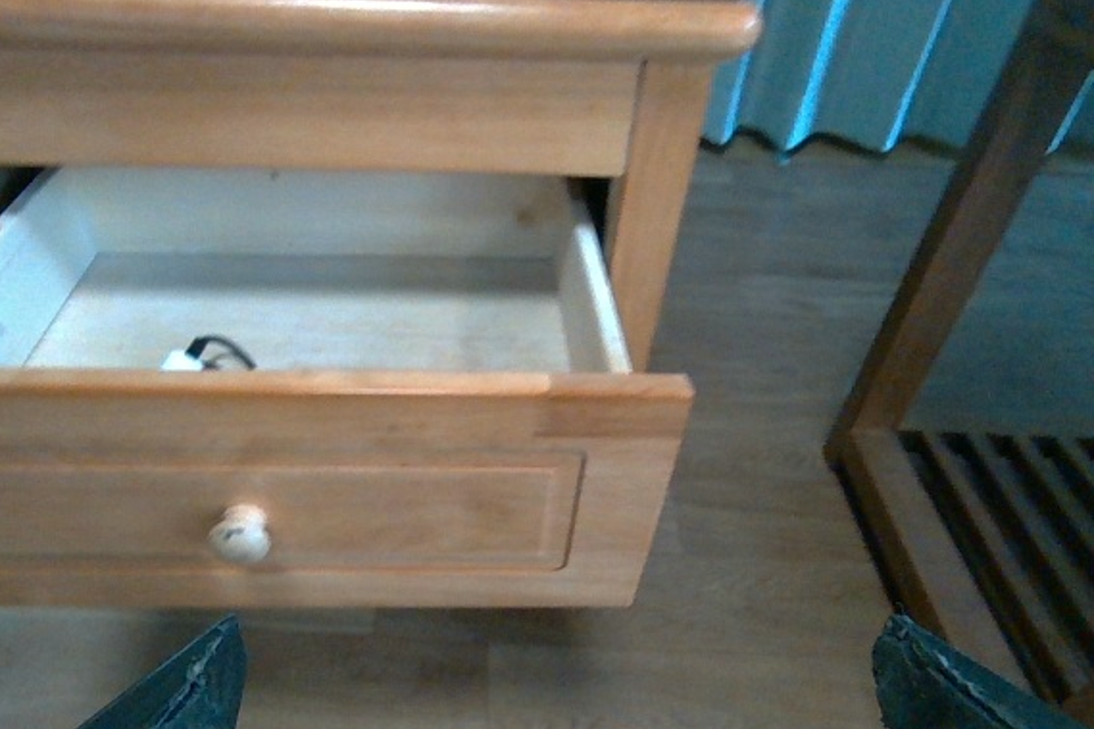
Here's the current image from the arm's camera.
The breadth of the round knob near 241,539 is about 23 mm.
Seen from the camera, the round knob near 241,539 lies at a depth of 316 mm.
